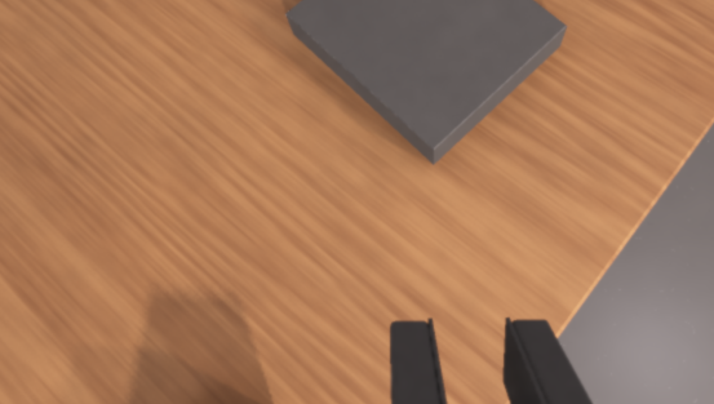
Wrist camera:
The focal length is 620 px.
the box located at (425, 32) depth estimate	14.7 inches.
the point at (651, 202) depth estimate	13.9 inches.
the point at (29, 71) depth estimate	16.9 inches.
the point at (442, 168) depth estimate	14.7 inches.
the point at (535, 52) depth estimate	14.2 inches.
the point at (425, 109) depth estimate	14.1 inches.
